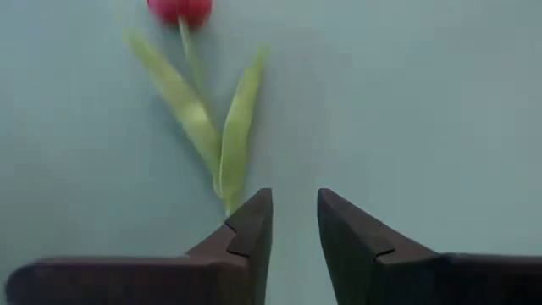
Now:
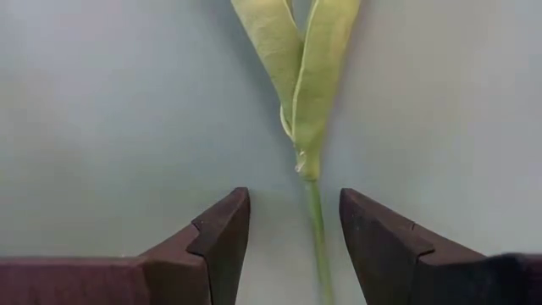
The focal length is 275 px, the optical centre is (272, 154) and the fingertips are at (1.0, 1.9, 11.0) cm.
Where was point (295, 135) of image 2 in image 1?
[222, 194]
